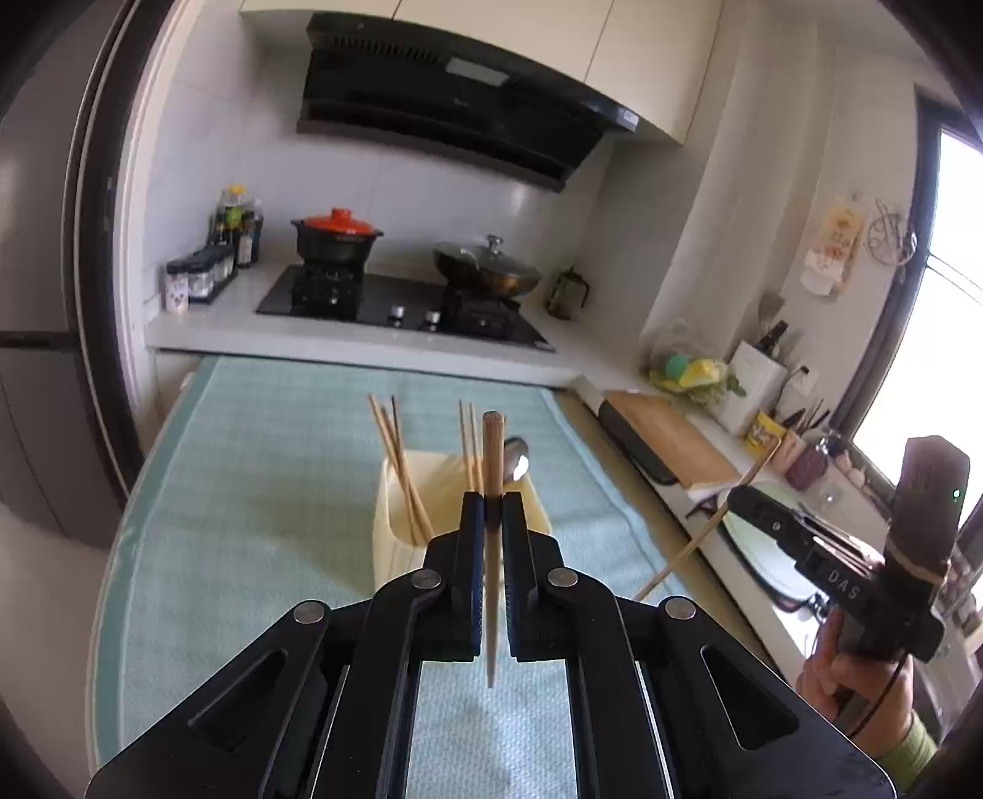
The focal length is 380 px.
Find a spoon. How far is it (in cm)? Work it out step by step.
Position in the image: (516, 450)
Edges: (515, 436), (516, 481)
Span in pixels = sqrt((516 - 515)**2 + (481 - 436)**2) = 45 px
Real span ~ 5.5 cm
Distance from the camera = focal length * real span / span in pixels = 380 * 5.5 / 45 = 46.4 cm
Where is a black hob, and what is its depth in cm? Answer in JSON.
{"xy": [312, 292], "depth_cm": 84.2}
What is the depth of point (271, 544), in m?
0.373
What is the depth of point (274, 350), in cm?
66.9
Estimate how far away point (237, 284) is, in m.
0.807
